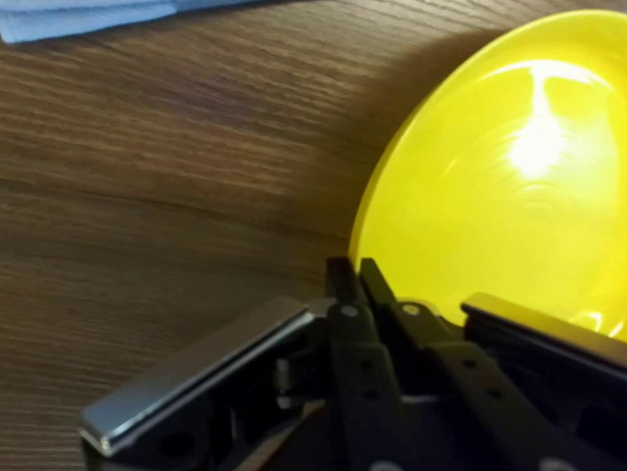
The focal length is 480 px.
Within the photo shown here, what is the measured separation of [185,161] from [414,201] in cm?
9.0

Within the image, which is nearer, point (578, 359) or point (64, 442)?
point (578, 359)

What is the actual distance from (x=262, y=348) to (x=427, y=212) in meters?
0.109

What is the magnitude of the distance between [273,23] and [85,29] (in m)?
0.063

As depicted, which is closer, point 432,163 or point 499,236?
point 432,163

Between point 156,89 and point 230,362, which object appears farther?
point 156,89

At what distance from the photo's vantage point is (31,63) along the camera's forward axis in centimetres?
15.3

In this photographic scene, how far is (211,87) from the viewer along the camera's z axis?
0.169 m

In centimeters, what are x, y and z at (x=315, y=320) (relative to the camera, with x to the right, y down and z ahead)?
(0.0, 2.3, 12.9)

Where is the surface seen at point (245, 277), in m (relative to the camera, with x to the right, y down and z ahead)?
(-0.028, 0.018, 0.197)

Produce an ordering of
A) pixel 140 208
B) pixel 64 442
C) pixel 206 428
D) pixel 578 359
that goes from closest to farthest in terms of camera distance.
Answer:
1. pixel 206 428
2. pixel 578 359
3. pixel 140 208
4. pixel 64 442

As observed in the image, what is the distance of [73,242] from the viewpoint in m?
0.175

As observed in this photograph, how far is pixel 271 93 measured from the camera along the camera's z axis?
17.5 cm

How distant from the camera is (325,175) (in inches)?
7.52

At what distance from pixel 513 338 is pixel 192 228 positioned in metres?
0.118

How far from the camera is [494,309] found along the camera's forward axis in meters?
0.133

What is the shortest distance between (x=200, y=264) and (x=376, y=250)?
70mm

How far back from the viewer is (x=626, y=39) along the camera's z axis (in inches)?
7.25

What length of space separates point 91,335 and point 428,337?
0.138 meters

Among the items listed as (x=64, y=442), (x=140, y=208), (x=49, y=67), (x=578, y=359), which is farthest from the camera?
(x=64, y=442)

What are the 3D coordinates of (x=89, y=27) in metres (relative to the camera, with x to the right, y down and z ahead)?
(-0.073, -0.068, 0.153)

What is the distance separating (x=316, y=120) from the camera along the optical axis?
0.600 ft

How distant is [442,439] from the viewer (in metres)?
0.091
